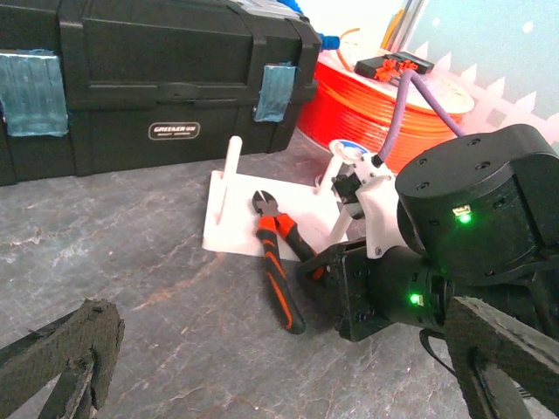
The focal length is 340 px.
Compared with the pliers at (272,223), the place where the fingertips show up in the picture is lower.
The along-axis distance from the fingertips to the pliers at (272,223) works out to 24.8cm.
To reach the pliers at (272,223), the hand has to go left.
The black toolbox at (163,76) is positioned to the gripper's left.
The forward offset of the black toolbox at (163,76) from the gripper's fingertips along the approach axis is 30.0cm.
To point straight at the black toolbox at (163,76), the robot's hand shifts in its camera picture up.
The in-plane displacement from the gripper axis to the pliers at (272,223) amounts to 1.6cm left and 9.2cm down.
